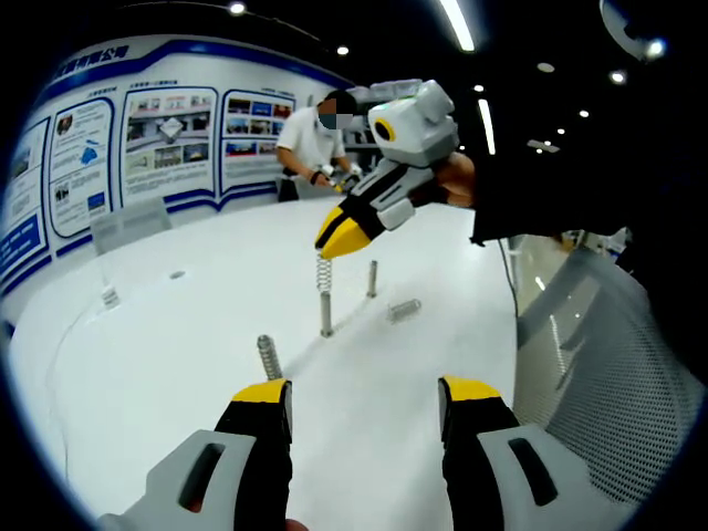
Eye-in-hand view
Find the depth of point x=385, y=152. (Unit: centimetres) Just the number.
23.1

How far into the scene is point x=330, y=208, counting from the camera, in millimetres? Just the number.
1106

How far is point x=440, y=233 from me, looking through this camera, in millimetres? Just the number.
775

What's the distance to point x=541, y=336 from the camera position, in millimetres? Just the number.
266

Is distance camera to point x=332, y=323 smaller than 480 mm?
Yes.

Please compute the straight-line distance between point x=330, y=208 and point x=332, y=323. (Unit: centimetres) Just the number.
89.2

